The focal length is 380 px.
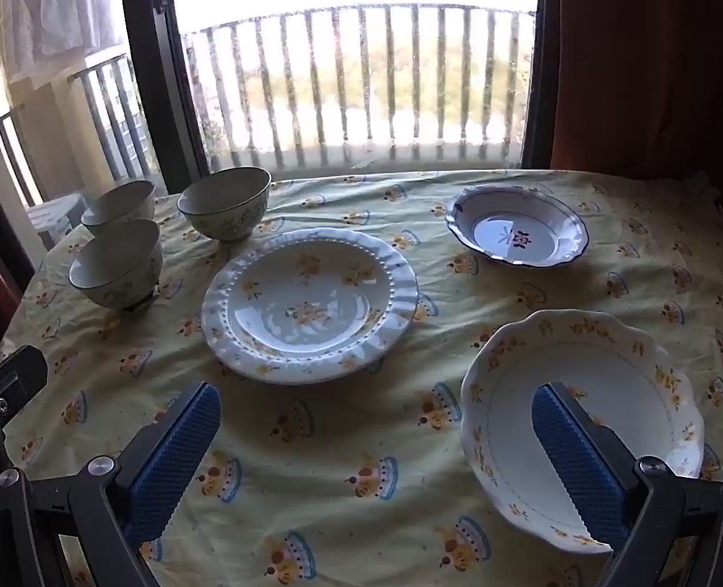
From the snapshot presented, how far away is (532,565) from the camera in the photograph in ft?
0.623

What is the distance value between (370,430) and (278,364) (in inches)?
3.49

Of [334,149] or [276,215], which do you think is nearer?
[276,215]

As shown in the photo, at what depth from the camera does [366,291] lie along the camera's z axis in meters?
0.380

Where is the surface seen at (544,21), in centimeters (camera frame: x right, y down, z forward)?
(34.3, -51.3, 52.2)

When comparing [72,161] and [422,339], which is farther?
[72,161]

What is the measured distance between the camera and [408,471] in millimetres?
255

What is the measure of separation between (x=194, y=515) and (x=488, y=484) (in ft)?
0.694

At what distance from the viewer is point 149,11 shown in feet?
1.560

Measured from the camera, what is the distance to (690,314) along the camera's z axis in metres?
0.322

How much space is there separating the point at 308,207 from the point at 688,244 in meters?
0.583

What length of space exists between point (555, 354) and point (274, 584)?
28.9 centimetres

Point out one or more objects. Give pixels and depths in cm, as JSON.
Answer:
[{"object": "ruffled white plate", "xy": [310, 305], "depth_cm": 38.0}, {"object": "blue-rimmed dish", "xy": [517, 228], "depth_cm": 45.3}, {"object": "scalloped floral plate", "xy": [631, 401], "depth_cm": 26.0}]

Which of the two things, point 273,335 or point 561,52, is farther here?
point 561,52

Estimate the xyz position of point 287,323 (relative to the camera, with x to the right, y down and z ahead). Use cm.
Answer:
(-7.1, 2.9, 36.2)

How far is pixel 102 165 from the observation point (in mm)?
2146

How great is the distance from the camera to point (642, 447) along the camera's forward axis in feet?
0.749

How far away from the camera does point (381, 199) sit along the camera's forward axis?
1.755ft
